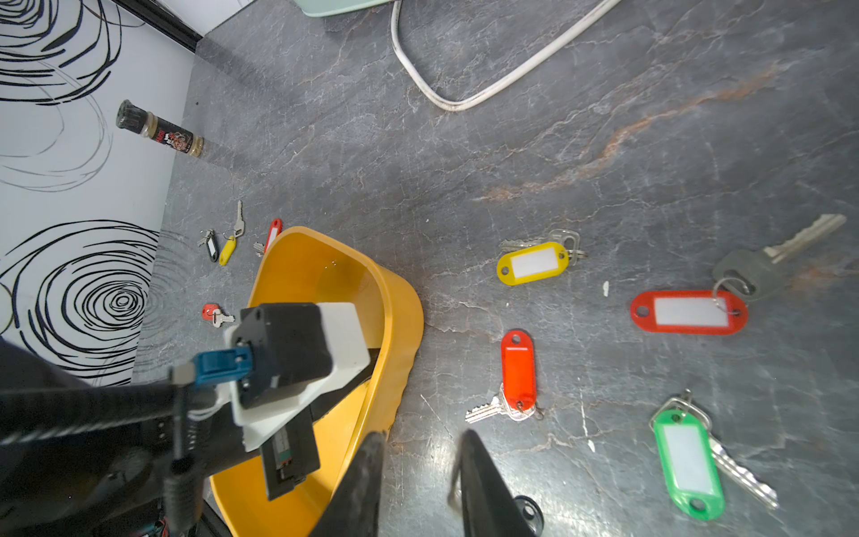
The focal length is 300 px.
Would the silver key at (750, 267) have to shift to the right or to the left to be centred horizontally in the shot?
a. right
b. left
b
With the wrist camera held in place, toward which side should the red tag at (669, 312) be moved to centre it horizontally in the image?
a. right
b. left
b
Looking through the camera, how would the red tag at (669, 312) have to move, left/right, up/down and forward/back, to end up at the red-tagged key at (517, 345)?
a. right by 73mm, down by 28mm and forward by 42mm
b. left by 73mm, up by 28mm and forward by 42mm
c. right by 73mm, up by 28mm and forward by 42mm
d. left by 73mm, down by 28mm and forward by 42mm
d
